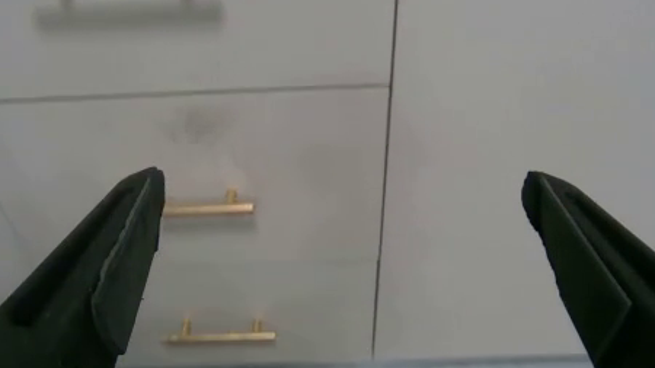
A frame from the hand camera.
Q: Is the drawer fronts at (140, 153) out past 50 in from the camera?
A: no
Q: is the camera less than 20 in away from the point at (352, 317)
A: no
Q: Tell me the distance between the camera and the point at (364, 53). Use inches. Roughly is fine.
A: 17 in
Q: What's the distance between the point at (352, 317) and the drawer fronts at (140, 153) (inches)? Roughly is fine.
A: 15 in
Q: If you measured straight from the point at (395, 306) to the point at (470, 150) with a ruler, what would you get (inches)? Roughly is fine.
A: 11 in
Q: which one closer to camera, the point at (108, 118) or the point at (395, 306)?
A: the point at (108, 118)
